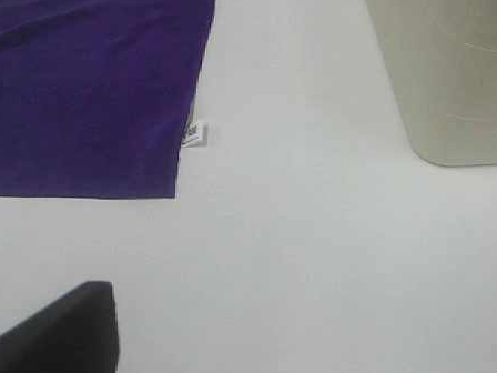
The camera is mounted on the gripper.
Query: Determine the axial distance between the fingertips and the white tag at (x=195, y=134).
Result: Around 357mm.
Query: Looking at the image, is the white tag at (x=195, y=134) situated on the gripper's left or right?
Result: Left.
